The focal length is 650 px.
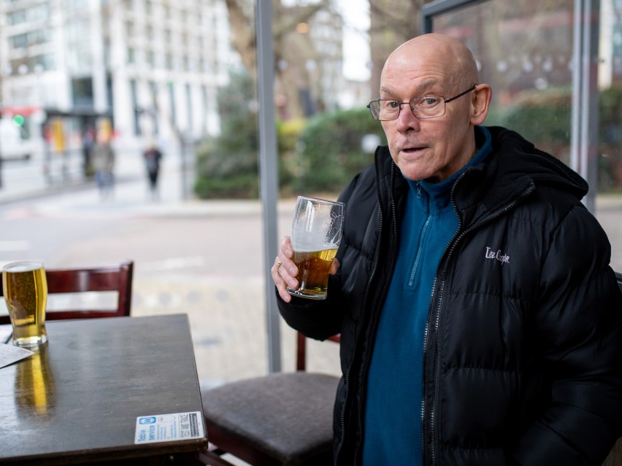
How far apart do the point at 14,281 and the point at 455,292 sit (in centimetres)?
108

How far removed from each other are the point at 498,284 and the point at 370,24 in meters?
3.19

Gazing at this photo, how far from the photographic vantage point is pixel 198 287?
18.2ft

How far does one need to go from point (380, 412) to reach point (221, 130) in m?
5.06

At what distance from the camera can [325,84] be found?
5544mm

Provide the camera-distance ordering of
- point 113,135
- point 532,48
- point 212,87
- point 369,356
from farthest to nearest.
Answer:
point 532,48, point 212,87, point 113,135, point 369,356

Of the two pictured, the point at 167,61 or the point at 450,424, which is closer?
the point at 450,424

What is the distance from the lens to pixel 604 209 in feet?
14.9

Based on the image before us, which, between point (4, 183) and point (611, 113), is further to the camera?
point (611, 113)

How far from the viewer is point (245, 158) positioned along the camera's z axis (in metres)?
6.58

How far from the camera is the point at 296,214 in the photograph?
1.43 metres

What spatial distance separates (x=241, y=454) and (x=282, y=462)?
194 mm

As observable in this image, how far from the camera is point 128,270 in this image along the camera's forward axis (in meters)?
2.26

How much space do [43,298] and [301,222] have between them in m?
0.74

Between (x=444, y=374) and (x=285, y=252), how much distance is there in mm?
435

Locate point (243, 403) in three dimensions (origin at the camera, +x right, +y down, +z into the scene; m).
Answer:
(-0.23, 0.58, 2.18)

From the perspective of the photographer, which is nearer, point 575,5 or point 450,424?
point 450,424

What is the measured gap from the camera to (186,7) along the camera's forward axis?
4608mm

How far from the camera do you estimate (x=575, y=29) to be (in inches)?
137

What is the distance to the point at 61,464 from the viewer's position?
1.08 m

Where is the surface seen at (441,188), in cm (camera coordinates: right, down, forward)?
(30, -10, 151)

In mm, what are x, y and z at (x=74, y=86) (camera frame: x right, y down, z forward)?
(-1402, -871, 3846)

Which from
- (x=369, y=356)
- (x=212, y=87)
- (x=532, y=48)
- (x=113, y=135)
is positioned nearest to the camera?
(x=369, y=356)
